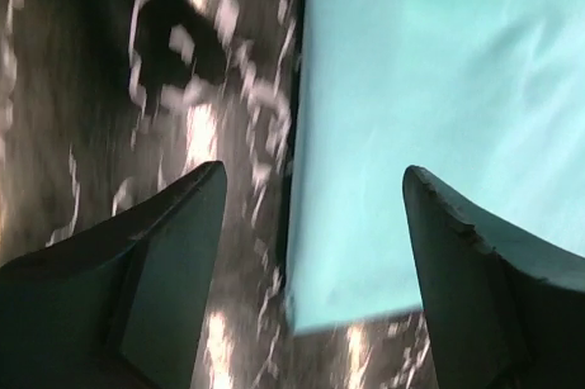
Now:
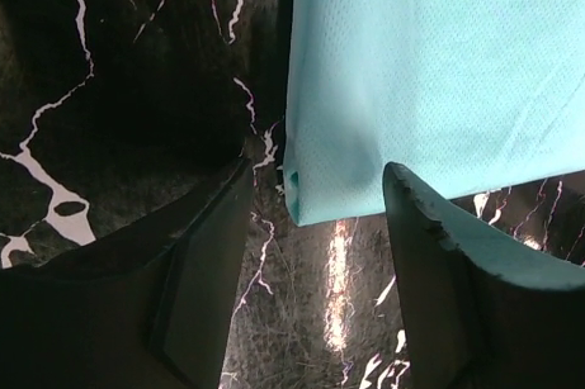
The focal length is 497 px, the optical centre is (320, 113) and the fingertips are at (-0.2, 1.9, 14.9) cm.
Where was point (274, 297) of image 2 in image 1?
[279, 377]
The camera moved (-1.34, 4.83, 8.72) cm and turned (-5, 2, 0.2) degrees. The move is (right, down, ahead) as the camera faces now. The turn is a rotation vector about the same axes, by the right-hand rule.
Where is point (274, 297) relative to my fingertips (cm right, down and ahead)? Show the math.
In image 1: (279, 377)
Lens distortion: small, but the shift is too small to rely on once the turn is undone
Depth ≈ 18.0 cm
Right of the camera = (x − centre x) × depth / focal length = (274 − 320) × 18.0 / 497 = -1.7 cm
Down from the camera = (y − centre y) × depth / focal length = (297 − 113) × 18.0 / 497 = 6.7 cm
Offset = (right, down, depth) − fingertips = (-1.7, 6.7, 18.0) − (-0.2, 1.9, 14.9) = (-1.5, 4.8, 3.1) cm
Between the fingers? no
